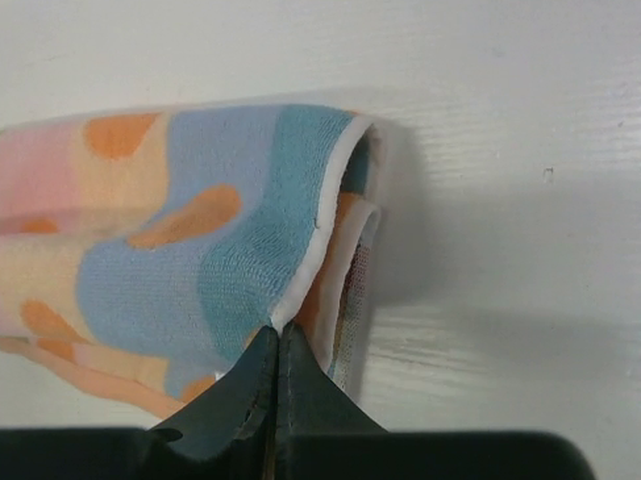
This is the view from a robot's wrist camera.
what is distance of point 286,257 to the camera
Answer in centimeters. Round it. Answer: 16 cm
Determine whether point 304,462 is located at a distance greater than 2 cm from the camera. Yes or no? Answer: yes
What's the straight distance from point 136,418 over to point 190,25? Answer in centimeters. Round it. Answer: 20 cm
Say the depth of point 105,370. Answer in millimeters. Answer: 259 mm
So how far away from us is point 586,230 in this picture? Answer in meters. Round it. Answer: 0.17 m
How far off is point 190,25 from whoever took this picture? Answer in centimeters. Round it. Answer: 24 cm
